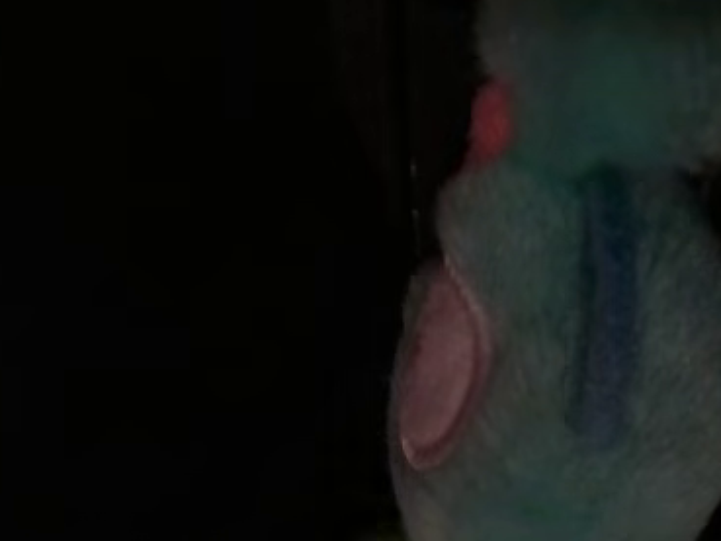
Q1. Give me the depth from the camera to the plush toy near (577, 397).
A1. 2.6 inches

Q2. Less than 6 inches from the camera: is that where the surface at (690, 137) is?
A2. Yes

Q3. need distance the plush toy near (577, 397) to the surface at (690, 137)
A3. 0.9 inches

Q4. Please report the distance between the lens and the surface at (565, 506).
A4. 2.7 inches

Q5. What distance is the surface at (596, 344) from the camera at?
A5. 2.5 inches

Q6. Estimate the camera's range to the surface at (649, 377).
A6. 2.5 inches

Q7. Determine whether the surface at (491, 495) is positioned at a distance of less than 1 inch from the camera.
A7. No

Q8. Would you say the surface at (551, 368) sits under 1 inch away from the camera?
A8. No

